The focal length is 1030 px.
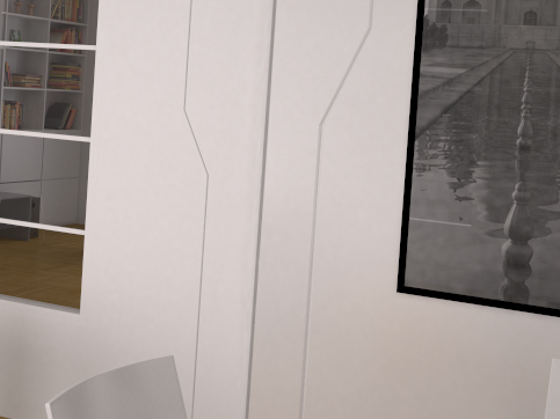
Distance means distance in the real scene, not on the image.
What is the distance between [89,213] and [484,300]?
1.77 metres

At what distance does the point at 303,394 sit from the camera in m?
3.91

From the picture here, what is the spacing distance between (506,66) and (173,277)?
5.40 feet

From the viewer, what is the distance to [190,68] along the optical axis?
13.7ft

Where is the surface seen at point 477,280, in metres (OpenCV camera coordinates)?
(0.67, 0.24, 3.58)

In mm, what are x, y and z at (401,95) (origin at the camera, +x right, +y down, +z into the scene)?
(432, -407, 3655)

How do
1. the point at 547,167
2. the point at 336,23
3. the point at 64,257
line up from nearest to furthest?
the point at 547,167, the point at 336,23, the point at 64,257

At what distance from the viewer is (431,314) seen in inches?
145

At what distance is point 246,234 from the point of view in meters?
4.14

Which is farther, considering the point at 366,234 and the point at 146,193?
the point at 146,193

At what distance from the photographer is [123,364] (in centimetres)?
443

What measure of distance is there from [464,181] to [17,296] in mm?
2209

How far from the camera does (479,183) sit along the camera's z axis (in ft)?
11.6

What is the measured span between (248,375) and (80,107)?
1.39 meters

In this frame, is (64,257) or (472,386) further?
(64,257)

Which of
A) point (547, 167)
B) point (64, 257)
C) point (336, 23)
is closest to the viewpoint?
point (547, 167)

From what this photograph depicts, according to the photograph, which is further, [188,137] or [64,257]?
[64,257]

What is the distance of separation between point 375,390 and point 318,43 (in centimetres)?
128

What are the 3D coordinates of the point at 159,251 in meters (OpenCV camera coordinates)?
(-0.51, 0.18, 4.31)

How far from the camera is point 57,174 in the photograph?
4562mm

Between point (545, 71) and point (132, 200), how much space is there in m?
1.82

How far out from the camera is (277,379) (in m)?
3.94

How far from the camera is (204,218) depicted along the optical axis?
422 centimetres
